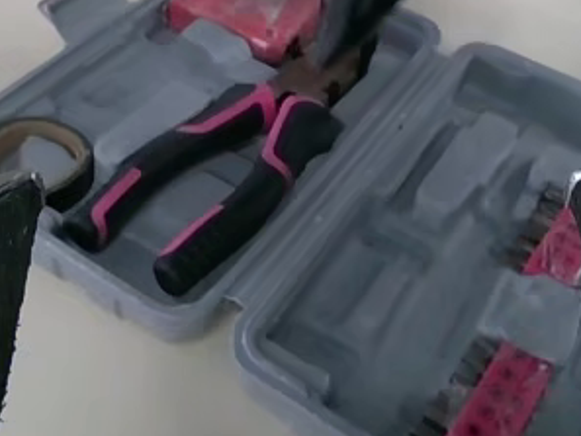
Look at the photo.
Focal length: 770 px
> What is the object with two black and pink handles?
It is a pair of pliers.
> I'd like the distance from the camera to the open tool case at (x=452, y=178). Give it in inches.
About 11.8 in.
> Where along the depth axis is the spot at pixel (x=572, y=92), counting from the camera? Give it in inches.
About 13.1 in.
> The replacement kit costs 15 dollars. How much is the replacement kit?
The replacement kit costs 15 dollars.
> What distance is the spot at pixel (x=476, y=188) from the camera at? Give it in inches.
About 11.8 in.
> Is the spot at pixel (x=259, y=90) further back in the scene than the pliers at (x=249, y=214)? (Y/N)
Y.
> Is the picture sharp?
No, the picture is rather soft and slightly blurry.
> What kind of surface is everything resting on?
Everything is resting on a plain, pale off-white surface.
